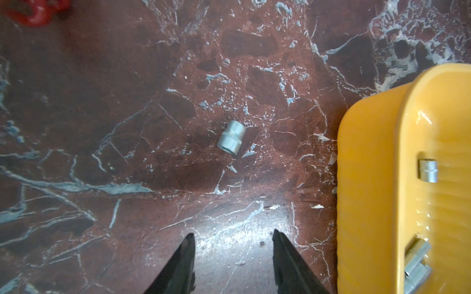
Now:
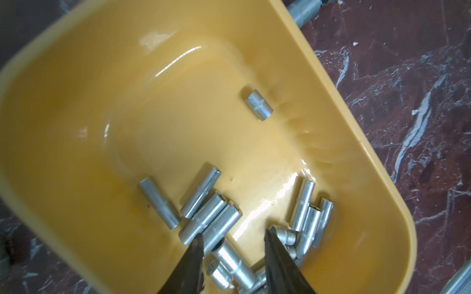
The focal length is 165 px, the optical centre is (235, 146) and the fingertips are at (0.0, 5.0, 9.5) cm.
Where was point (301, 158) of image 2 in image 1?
[427, 225]
